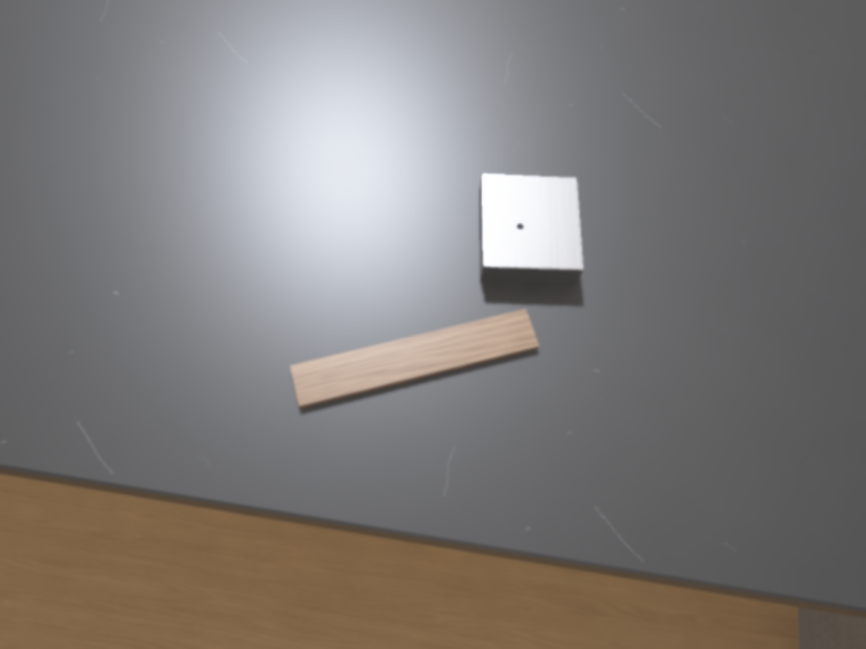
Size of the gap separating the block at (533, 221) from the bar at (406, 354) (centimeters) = 2.1 centimetres
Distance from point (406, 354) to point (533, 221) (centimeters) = 11.9 centimetres
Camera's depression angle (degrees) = 67°
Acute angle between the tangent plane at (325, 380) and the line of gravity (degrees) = 90°
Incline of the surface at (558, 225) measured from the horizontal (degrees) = 0°
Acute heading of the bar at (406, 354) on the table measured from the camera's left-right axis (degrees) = 16°
